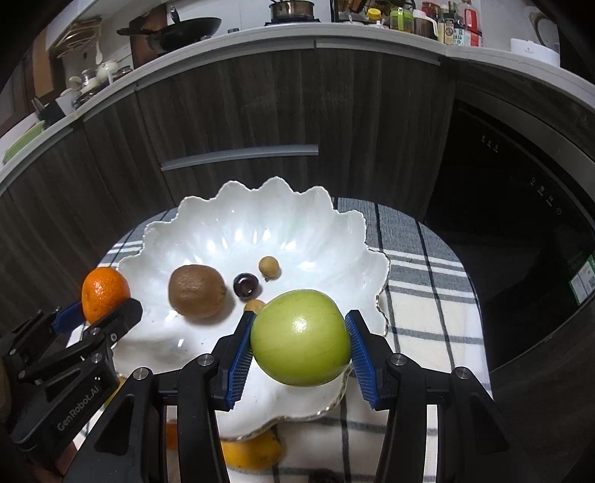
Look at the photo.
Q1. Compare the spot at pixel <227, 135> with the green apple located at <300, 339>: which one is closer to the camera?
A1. I'd say the green apple located at <300, 339>.

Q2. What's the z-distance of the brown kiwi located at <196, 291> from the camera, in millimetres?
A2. Maybe 200 millimetres.

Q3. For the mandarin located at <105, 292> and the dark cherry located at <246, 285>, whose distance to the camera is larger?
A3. I'd go with the dark cherry.

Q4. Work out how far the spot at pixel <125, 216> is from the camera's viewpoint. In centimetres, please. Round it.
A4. Roughly 89 centimetres from the viewpoint.

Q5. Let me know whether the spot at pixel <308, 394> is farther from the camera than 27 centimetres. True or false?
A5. false

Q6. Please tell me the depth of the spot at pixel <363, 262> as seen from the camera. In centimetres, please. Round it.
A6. About 21 centimetres.

